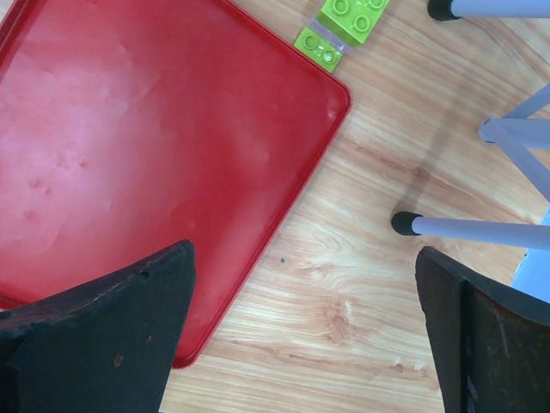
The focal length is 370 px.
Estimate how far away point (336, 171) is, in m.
0.29
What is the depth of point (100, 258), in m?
0.26
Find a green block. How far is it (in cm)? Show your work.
Position in the image: (311, 43)
Edges: (299, 35), (337, 63)
Span in pixels = sqrt((337 - 299)^2 + (63 - 35)^2) = 47 px
Real span: about 3.2 cm
Depth = focal length * real span / span in pixels = 370 * 3.2 / 47 = 25.2 cm
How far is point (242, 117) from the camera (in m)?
0.26
